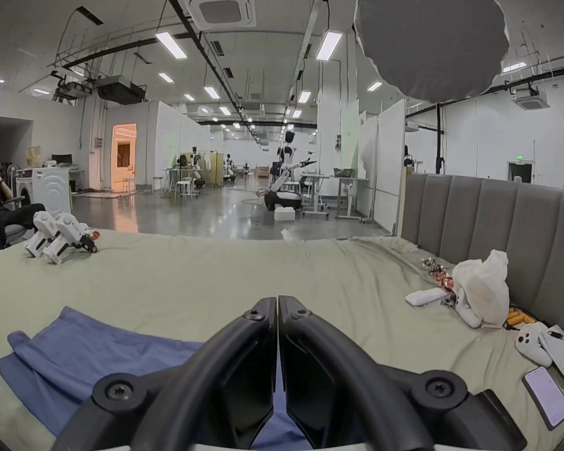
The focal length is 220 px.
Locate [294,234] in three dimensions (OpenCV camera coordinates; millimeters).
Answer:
(156, 117, 2865)

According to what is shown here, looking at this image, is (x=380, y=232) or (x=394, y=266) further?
(x=380, y=232)

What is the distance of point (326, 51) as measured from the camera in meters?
3.508

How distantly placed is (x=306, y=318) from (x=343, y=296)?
54.6 centimetres

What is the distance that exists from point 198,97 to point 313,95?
3941 mm

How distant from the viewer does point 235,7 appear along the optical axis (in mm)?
2083

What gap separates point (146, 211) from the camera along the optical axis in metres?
3.759

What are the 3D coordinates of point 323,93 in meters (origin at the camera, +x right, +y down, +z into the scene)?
(1.124, -3.513, 5.251)

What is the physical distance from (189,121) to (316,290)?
7.583 meters

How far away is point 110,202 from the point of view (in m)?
4.310

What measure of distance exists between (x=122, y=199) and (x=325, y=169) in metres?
5.269

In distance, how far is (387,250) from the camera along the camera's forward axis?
2.868ft

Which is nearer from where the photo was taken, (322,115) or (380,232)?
(380,232)

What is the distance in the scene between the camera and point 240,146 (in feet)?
22.543

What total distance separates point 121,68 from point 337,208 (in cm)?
736.2

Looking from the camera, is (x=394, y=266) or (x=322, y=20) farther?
(x=322, y=20)

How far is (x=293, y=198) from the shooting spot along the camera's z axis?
13.000ft

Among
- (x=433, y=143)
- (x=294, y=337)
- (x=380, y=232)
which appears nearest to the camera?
(x=294, y=337)

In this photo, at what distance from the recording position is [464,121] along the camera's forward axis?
17.102ft

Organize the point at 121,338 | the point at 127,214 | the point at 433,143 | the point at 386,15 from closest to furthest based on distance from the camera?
the point at 121,338 < the point at 386,15 < the point at 127,214 < the point at 433,143

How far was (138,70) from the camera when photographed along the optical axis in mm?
4812

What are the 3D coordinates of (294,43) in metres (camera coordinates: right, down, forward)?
(0.350, -5.145, 4.961)

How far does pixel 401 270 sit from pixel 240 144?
6.974 m
